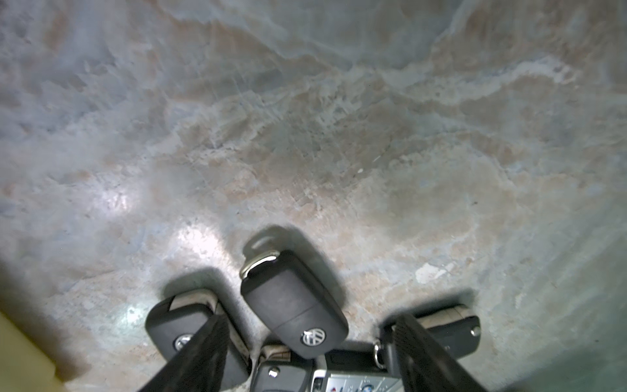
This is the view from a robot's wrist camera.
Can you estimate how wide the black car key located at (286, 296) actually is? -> A grasp on the black car key located at (286, 296) requires a jaw opening of about 34mm.
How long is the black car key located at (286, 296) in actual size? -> Lengthwise, the black car key located at (286, 296) comes in at around 66mm.
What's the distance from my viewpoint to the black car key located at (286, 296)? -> The black car key located at (286, 296) sits 107mm from the camera.
